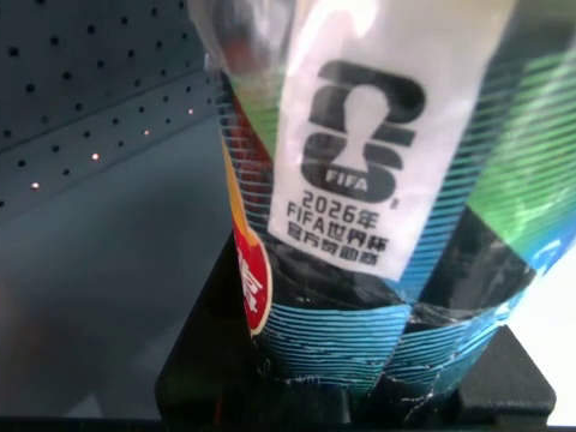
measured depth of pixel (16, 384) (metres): 0.22
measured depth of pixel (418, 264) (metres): 0.05
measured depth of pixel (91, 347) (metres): 0.24
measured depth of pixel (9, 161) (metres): 0.27
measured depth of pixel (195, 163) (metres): 0.36
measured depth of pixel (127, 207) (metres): 0.32
